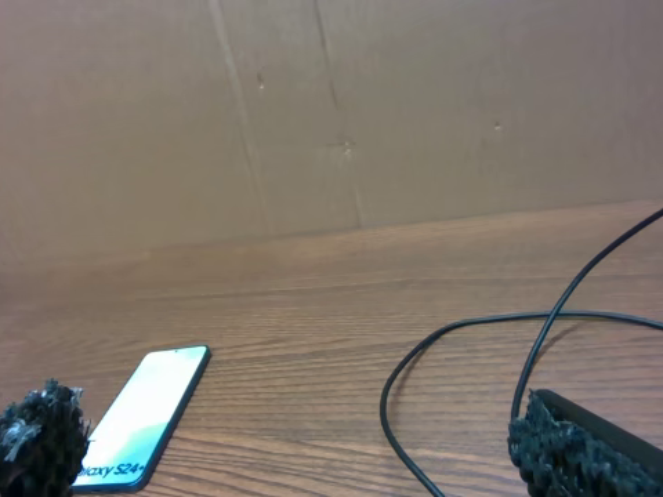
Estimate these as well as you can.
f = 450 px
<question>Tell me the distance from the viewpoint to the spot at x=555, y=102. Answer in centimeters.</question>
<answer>Depth: 53.1 centimeters.</answer>
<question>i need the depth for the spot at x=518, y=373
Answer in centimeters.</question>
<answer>That's 34.8 centimeters.</answer>
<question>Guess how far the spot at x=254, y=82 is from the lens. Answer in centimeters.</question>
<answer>Somewhere near 61.3 centimeters.</answer>
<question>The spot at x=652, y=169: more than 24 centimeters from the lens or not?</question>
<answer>Yes.</answer>
